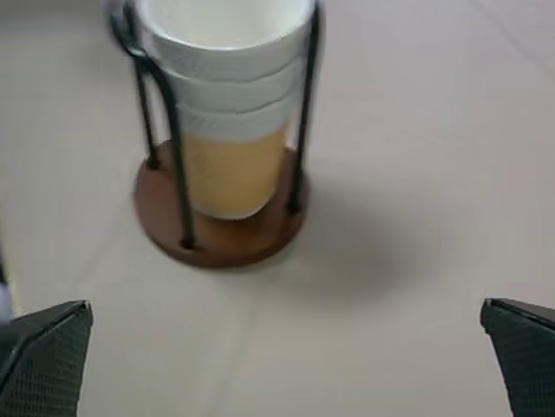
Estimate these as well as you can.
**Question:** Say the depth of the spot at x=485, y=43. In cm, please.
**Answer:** 43.2 cm

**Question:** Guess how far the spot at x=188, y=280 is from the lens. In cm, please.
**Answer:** 29.0 cm

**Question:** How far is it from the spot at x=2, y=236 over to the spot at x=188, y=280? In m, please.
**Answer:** 0.109 m

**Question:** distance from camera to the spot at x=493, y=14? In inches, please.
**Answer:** 18.0 in

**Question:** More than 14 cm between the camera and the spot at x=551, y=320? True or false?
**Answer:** false

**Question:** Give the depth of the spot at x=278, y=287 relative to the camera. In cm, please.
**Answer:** 29.2 cm

